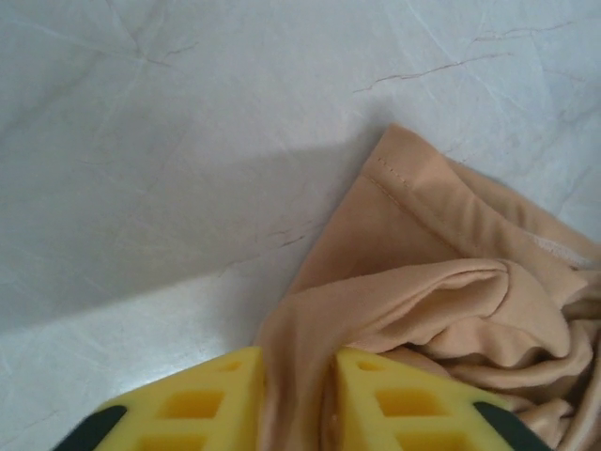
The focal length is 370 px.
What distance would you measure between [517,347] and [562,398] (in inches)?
1.75

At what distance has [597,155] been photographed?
0.175m

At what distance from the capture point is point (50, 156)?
0.309ft

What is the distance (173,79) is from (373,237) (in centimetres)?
7.8

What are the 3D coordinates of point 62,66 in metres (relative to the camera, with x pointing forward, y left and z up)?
(0.091, 0.058, 0.040)

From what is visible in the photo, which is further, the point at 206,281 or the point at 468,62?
the point at 468,62

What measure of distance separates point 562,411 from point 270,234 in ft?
0.447

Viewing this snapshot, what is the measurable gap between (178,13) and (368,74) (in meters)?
0.061

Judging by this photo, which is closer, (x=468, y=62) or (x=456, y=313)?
(x=456, y=313)

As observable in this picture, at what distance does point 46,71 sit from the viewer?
0.091 metres

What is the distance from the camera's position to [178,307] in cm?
11.4

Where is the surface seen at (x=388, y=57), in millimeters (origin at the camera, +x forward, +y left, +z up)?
(124, -32, 57)

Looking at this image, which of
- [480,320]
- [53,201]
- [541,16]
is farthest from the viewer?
[541,16]

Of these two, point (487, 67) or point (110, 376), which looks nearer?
point (110, 376)

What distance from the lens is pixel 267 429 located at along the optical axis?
9.4 cm

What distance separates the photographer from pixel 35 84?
90 mm

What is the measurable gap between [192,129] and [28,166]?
0.042 m

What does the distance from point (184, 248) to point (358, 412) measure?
0.071 metres

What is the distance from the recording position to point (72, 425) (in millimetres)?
109

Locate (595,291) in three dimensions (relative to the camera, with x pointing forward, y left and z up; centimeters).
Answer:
(17.4, -14.3, -3.1)

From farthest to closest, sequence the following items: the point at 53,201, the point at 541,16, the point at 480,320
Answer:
the point at 541,16 > the point at 480,320 > the point at 53,201

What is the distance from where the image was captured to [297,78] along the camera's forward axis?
114 millimetres

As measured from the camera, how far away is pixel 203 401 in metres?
0.069
